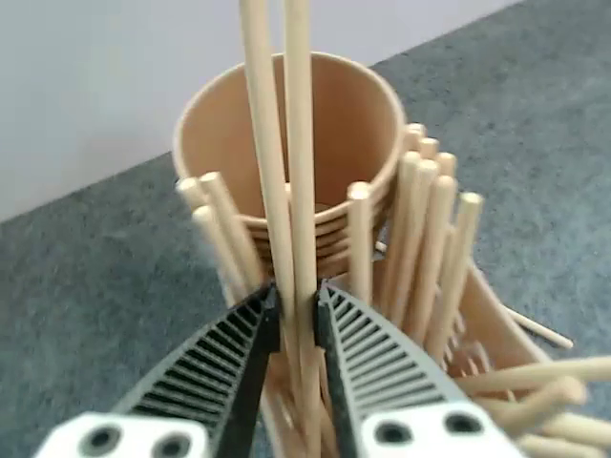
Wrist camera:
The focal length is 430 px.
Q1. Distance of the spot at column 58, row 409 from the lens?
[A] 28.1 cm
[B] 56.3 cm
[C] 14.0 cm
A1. A

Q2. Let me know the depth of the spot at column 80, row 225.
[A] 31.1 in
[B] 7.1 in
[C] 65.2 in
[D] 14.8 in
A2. D

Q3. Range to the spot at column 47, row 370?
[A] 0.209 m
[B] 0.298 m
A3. B

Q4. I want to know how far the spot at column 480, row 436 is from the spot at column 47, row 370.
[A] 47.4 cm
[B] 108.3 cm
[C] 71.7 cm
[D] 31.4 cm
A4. D

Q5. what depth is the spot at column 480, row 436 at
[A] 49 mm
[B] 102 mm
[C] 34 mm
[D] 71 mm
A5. D

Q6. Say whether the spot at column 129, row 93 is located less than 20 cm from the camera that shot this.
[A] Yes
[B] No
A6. B

